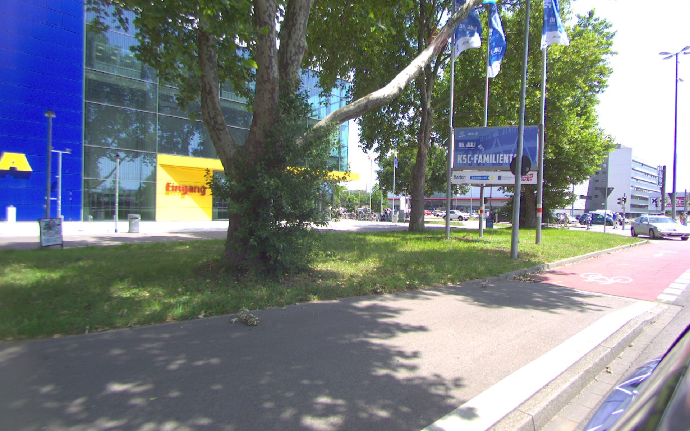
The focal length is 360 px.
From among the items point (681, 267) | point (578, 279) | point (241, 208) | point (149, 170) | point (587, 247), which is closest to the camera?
point (241, 208)

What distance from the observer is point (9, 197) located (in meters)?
22.3

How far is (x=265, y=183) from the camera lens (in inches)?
225

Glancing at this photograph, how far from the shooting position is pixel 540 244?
12.0m

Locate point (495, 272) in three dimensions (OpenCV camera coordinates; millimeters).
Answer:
(3457, 1303, 7973)

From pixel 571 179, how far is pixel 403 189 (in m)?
27.1

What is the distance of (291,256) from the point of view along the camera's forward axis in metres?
5.70

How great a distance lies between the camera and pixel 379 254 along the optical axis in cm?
929

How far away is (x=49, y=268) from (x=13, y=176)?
2121 centimetres

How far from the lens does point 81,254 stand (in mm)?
9765

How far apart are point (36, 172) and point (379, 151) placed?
22.8m

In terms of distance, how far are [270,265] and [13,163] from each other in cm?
2534

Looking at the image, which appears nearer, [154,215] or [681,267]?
[681,267]

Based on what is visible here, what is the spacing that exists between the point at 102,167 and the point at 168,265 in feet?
76.7

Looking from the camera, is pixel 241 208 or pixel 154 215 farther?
pixel 154 215

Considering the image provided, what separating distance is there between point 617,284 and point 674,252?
8.52m

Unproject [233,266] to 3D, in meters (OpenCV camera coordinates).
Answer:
(-1.86, 0.92, 6.20)

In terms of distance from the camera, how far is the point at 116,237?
57.3 feet

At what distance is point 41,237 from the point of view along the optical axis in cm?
1185

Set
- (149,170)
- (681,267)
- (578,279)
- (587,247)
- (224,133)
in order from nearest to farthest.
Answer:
1. (224,133)
2. (578,279)
3. (681,267)
4. (587,247)
5. (149,170)

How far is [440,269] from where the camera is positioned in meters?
7.59

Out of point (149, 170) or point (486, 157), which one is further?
point (149, 170)

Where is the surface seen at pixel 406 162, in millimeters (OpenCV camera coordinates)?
(9542, -6810, 51611)
